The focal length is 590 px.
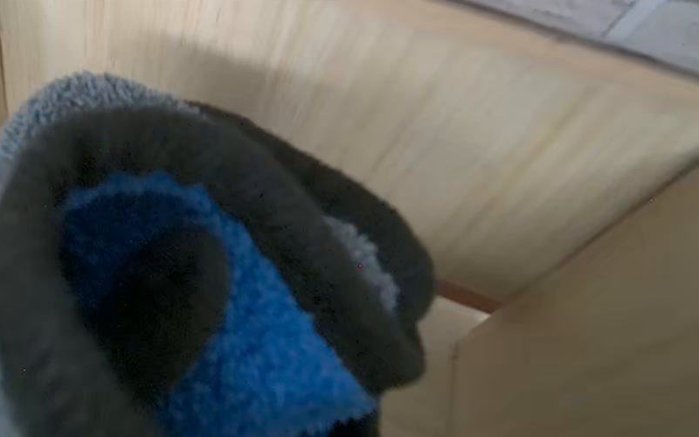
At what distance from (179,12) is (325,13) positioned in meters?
0.036

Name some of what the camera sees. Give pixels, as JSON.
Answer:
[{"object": "cloth", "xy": [255, 391]}]

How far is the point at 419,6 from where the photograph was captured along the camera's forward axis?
0.483 feet

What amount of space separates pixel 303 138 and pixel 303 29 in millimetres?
33

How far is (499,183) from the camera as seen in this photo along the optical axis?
177mm

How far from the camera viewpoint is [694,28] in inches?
17.12

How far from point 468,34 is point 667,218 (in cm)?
6.2

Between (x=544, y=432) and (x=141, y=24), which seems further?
(x=544, y=432)

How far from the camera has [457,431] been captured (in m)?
0.219

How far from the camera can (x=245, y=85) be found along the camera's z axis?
16.0 centimetres

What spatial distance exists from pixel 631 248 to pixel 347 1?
0.297 ft

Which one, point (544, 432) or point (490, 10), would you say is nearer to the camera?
point (544, 432)

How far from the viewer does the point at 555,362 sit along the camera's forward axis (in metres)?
0.187

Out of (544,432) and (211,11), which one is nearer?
(211,11)

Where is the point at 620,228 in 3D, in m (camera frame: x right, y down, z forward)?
(0.064, 0.002, 0.182)

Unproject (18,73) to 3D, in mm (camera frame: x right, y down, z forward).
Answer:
(-102, -43, 164)

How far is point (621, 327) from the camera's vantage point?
0.557ft

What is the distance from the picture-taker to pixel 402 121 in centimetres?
16.5
